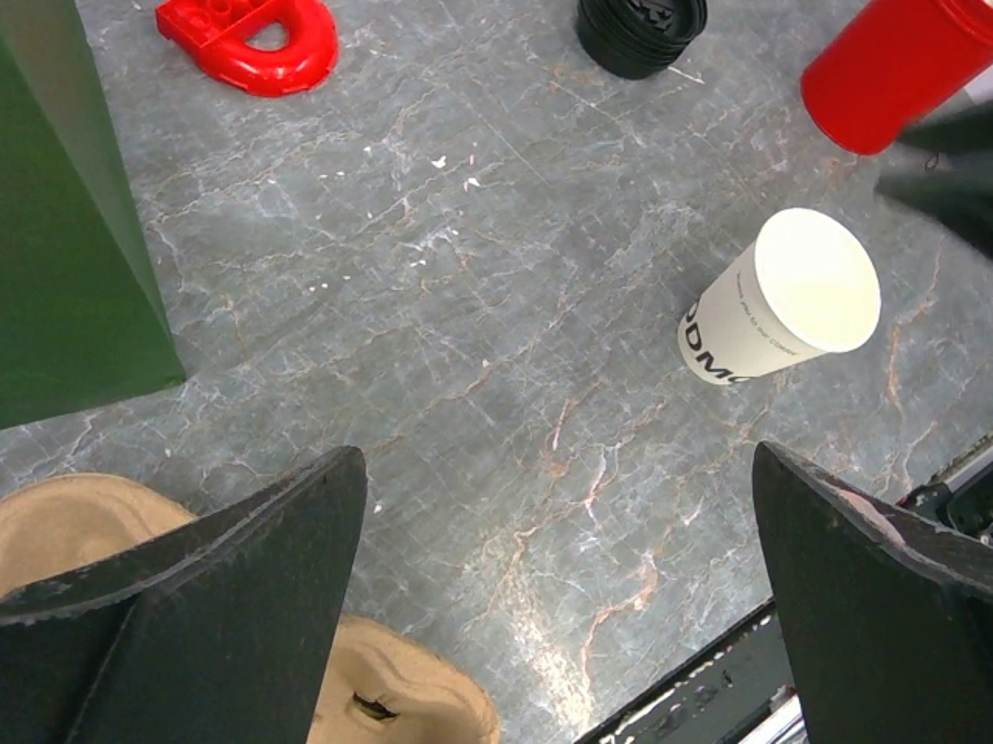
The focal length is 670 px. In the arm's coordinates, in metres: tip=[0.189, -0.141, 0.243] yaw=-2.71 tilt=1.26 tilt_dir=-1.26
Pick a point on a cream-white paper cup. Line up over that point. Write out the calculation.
Cream-white paper cup: at (788, 309)
Spot straight below the gripper: (404, 556)
Offset right in the image ≈ 0.182 m
Offset up in the image ≈ 0.125 m
Image right, in the arm's axes = (cos(yaw), sin(yaw)) = (cos(-2.71), sin(-2.71)) = (-0.908, -0.418)
Image up, in the arm's axes = (-sin(yaw), cos(yaw)) = (0.418, -0.908)
Move = offset right × image right + offset up × image up = 0.182 × (-0.908, -0.418) + 0.125 × (0.418, -0.908) = (-0.113, -0.190) m
Target = tip + move = (0.189, -0.141) + (-0.113, -0.190) = (0.076, -0.331) m
Distance to move = √((-0.113)² + (-0.190)²) = 0.221 m
Lined up before moving (within 0.02 m)? 0.221 ≥ 0.02, so no
